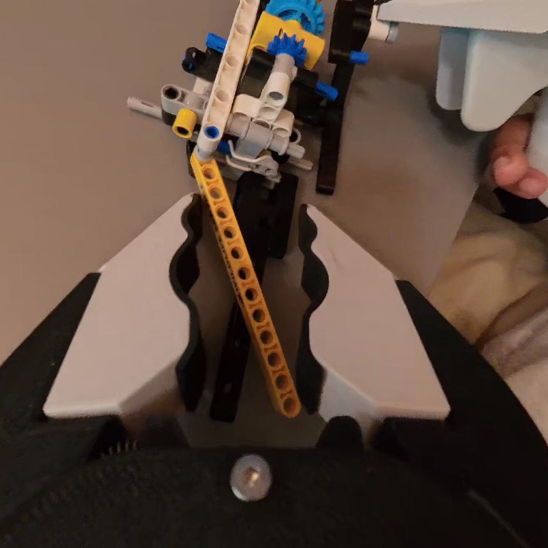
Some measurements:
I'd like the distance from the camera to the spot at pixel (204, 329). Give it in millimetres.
144 millimetres from the camera.
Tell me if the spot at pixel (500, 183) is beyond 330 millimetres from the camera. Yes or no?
No.
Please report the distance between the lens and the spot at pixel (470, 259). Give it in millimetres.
The spot at pixel (470, 259) sits about 254 millimetres away.
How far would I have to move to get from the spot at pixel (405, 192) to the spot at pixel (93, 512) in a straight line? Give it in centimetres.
~19.3 centimetres
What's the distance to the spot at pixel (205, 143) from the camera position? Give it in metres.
Depth: 0.116 metres.
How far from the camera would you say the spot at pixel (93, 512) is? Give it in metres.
The camera is 0.049 metres from the spot at pixel (93, 512).
